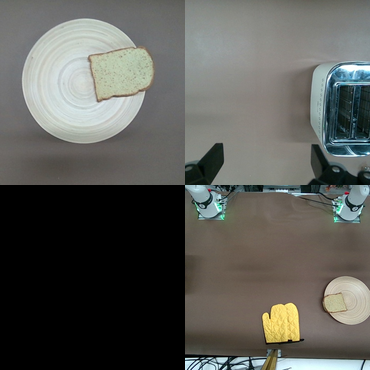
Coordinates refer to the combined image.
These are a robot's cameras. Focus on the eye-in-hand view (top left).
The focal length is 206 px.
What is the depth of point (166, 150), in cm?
53.8
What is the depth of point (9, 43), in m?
0.52
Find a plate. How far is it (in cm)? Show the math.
Location: (65, 87)
Edge pixels: (68, 21), (94, 142)
Span in the image = √((94 − 68)² + (142 − 21)²) = 124 px
Actual span ≈ 30.9 cm
Distance from the camera = focal length × actual span / span in the image = 206 × 30.9 / 124 = 51.3 cm
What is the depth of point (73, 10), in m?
0.51
